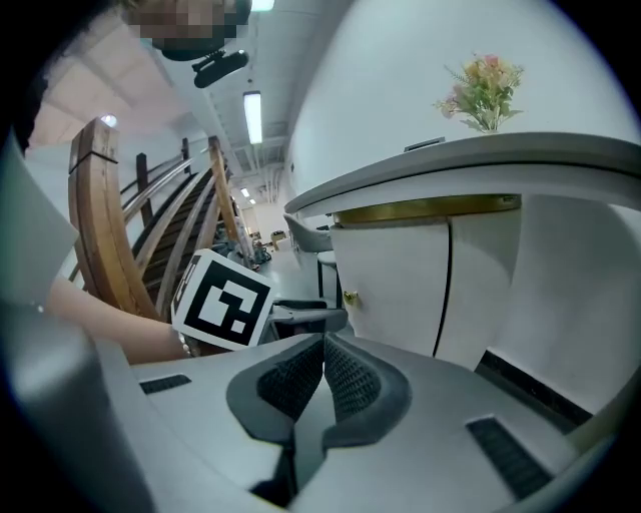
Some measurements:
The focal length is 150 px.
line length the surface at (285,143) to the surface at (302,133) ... 129 cm
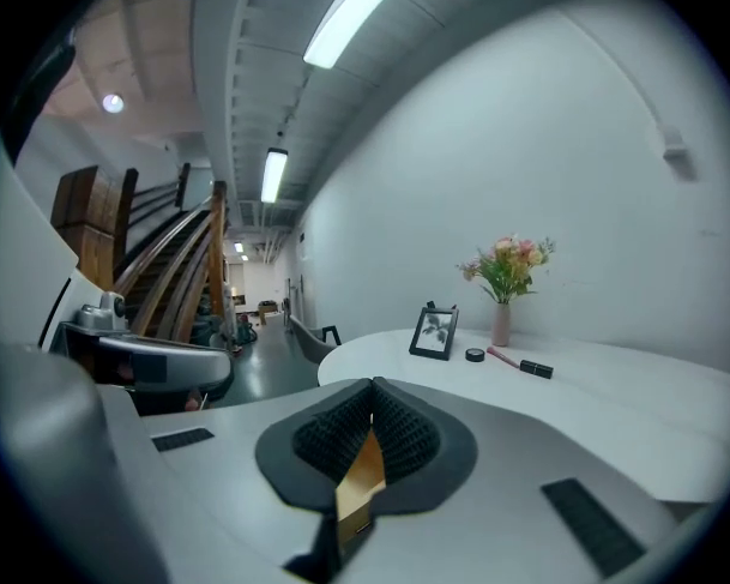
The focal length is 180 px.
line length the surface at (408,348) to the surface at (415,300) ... 46 cm
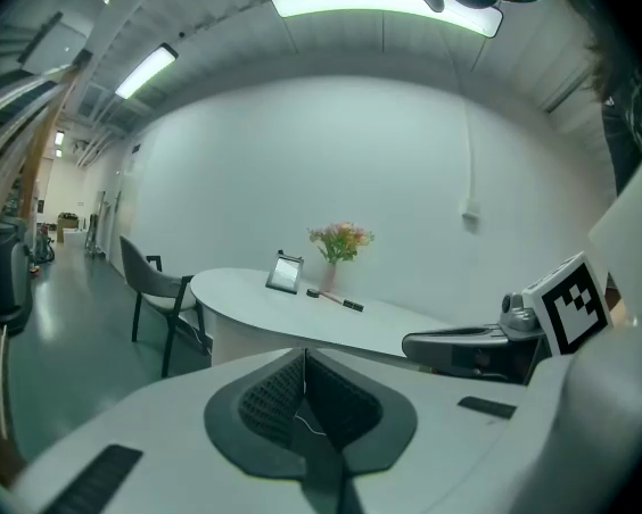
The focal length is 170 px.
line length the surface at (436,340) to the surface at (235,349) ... 46 cm
